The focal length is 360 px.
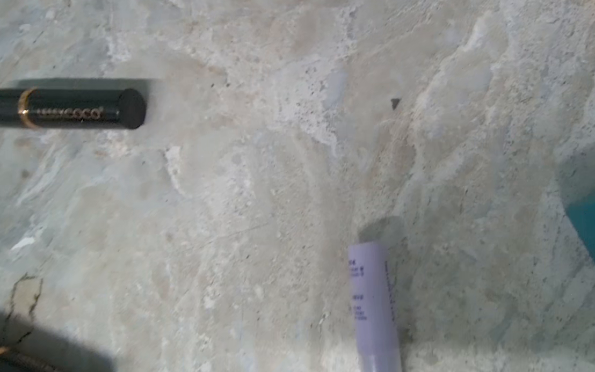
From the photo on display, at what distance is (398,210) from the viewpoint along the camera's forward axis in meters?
0.161

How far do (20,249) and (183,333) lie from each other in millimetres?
89

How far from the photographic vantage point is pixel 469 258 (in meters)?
0.153

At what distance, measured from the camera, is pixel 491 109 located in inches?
5.89

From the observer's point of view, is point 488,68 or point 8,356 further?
point 8,356

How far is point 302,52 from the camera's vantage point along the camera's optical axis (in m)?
0.172

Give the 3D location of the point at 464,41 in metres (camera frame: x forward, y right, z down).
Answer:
(0.153, 0.078, -0.063)

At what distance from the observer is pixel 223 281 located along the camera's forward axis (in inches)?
7.14

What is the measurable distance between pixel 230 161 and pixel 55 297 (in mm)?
102

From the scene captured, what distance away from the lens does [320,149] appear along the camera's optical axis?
170 mm

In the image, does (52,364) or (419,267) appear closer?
(419,267)

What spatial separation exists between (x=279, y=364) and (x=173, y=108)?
0.402 feet

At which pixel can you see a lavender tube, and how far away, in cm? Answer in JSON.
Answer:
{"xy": [375, 326], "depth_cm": 15.6}

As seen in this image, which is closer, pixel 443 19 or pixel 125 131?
pixel 443 19

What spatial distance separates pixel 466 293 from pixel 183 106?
155 mm

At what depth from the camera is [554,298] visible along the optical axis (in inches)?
5.69

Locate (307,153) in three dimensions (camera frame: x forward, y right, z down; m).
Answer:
(0.171, 0.006, -0.015)

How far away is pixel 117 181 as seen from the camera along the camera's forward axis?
7.65 inches
